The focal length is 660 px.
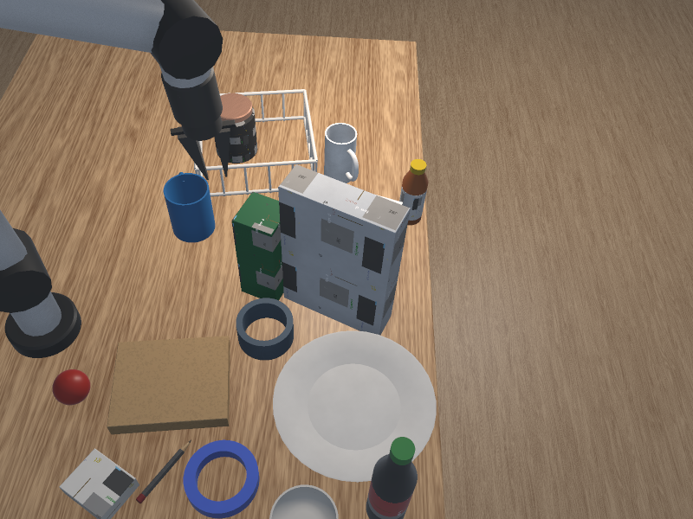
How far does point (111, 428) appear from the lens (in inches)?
40.20

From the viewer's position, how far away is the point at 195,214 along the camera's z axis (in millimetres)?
1227

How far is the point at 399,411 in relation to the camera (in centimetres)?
108.1

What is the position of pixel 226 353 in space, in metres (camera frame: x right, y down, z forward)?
(-0.202, 0.158, 1.104)

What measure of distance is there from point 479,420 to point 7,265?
48.28 inches

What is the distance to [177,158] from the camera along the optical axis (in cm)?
142.6

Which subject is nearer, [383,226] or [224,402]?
[383,226]

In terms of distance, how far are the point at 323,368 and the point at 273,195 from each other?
42.4 centimetres

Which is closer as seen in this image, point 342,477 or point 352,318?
point 342,477

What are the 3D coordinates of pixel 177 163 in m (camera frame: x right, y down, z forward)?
(-0.365, -0.206, 1.416)

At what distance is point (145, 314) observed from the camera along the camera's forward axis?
3.867 ft

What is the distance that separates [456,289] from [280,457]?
1.089 meters

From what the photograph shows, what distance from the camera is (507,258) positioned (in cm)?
208.5

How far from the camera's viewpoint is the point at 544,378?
1.826m

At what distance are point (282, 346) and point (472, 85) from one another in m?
1.831

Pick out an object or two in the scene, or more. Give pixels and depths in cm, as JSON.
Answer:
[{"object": "mug", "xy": [190, 215], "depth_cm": 122.4}, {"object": "box", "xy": [259, 246], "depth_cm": 108.5}, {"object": "bottle", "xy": [392, 482], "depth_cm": 84.6}]

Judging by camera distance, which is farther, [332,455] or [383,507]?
[332,455]

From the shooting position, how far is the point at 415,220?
1328mm
